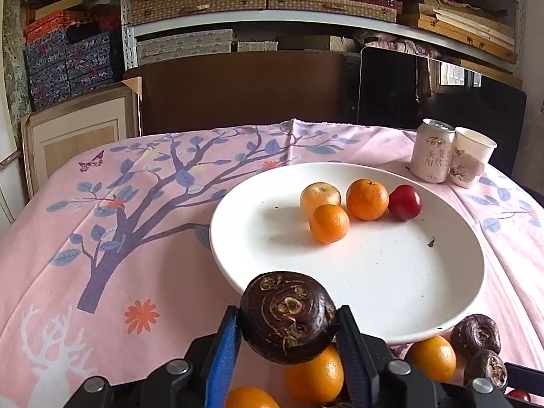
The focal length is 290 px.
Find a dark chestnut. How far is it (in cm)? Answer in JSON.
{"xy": [287, 311], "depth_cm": 10.8}
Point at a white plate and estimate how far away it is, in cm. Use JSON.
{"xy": [405, 291], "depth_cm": 22.4}
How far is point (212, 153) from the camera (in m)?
0.44
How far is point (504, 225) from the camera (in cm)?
30.8
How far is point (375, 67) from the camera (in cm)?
89.1
